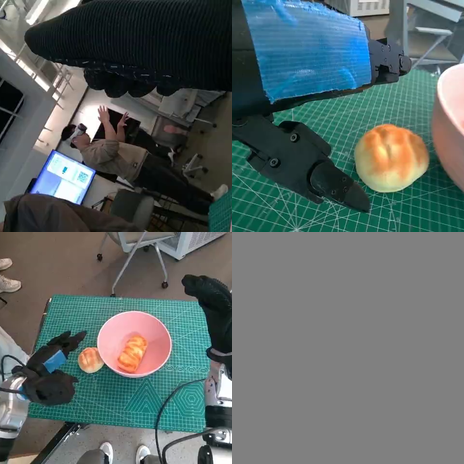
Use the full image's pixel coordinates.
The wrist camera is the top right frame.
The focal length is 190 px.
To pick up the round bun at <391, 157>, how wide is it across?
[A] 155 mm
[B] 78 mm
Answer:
[B]
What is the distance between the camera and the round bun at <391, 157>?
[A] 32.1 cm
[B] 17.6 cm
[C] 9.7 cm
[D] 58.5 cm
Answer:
[B]
